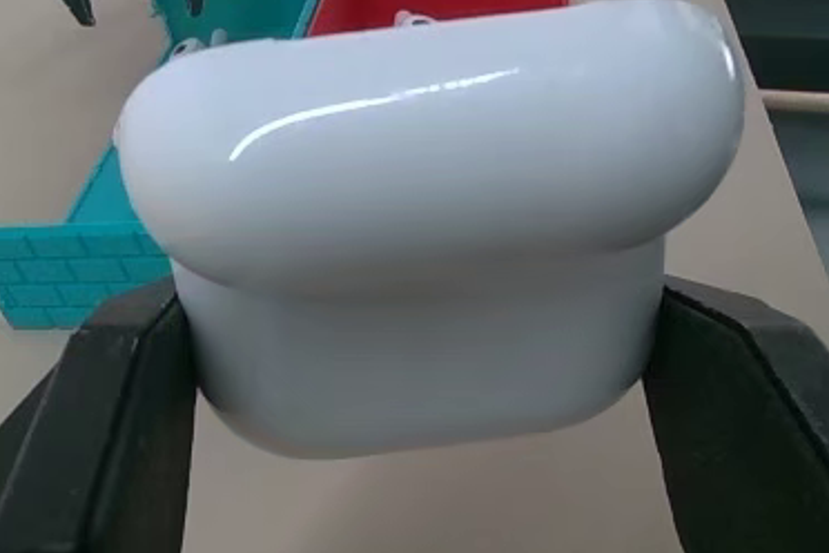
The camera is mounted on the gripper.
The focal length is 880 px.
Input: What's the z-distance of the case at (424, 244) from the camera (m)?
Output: Approx. 0.07 m
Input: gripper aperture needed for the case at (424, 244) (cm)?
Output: Approx. 4 cm
